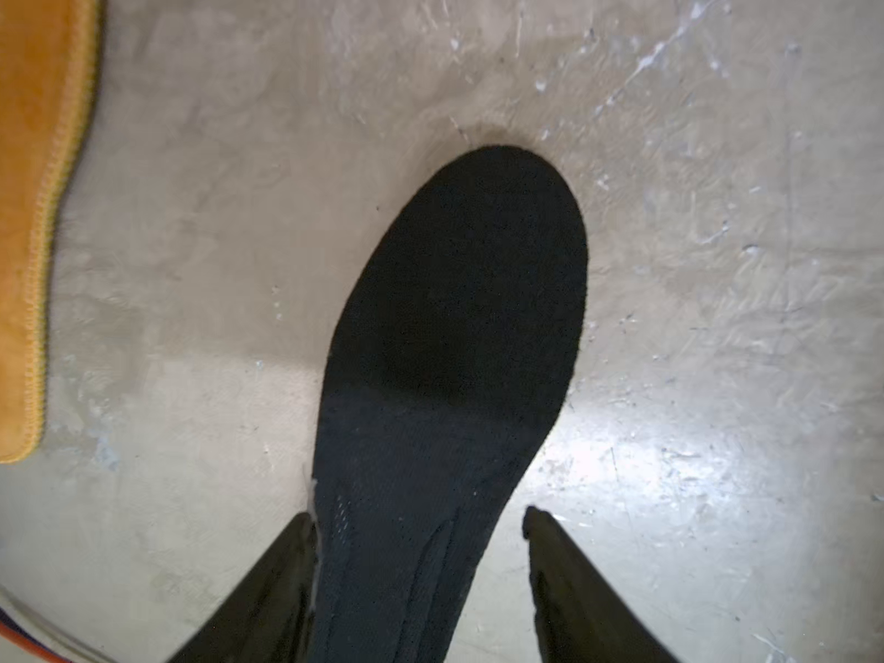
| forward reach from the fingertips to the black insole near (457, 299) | 5.0cm |
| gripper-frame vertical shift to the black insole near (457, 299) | 4.0cm up |
